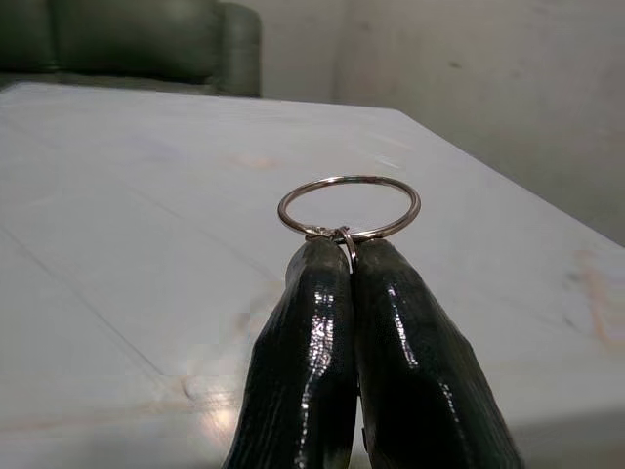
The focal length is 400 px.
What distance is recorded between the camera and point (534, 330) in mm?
272

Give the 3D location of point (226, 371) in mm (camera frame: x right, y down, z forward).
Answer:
(-44, 73, 206)

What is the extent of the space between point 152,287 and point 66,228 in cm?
11.1

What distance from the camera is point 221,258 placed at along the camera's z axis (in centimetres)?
29.9

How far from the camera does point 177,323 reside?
231mm

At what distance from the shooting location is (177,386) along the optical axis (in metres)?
0.19

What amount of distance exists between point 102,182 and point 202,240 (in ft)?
0.51

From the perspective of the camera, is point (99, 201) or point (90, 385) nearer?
point (90, 385)

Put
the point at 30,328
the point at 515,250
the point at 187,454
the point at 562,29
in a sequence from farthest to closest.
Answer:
the point at 562,29
the point at 515,250
the point at 30,328
the point at 187,454

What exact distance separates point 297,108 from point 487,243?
58.5cm

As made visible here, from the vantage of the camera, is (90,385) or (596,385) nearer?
(90,385)

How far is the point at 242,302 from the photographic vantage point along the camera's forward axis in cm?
25.6

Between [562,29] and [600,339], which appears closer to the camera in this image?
[600,339]

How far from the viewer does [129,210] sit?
1.146 ft

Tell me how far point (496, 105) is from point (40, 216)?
0.84 metres

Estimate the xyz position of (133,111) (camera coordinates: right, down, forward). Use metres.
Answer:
(-0.375, -0.251, 0.834)

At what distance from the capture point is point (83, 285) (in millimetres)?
252

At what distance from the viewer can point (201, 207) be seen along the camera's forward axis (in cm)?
37.1

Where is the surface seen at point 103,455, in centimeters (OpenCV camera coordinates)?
(-8.5, 9.2, 16.1)

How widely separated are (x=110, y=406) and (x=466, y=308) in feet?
0.75

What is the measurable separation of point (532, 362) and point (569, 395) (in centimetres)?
2.5

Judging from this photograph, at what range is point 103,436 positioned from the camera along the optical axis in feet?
0.55

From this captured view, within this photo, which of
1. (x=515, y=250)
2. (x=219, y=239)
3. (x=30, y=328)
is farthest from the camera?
(x=515, y=250)
